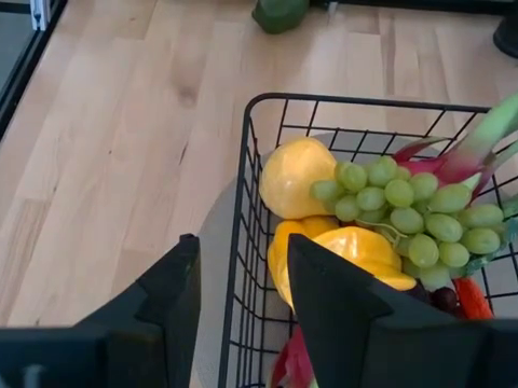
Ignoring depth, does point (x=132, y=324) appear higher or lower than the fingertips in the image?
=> lower
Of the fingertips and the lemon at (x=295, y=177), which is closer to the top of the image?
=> the lemon at (x=295, y=177)
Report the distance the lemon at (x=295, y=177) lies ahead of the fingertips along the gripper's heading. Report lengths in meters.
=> 0.185 meters
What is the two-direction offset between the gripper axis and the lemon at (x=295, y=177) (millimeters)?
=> right: 60 millimeters, then down: 36 millimeters
